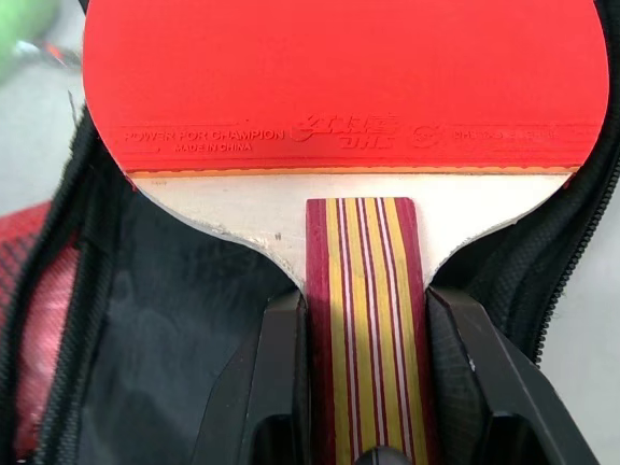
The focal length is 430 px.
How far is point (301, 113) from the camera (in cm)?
10.7
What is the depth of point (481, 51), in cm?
11.1
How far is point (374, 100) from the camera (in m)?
0.108
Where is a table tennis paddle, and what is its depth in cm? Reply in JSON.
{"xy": [241, 110], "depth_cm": 10.7}
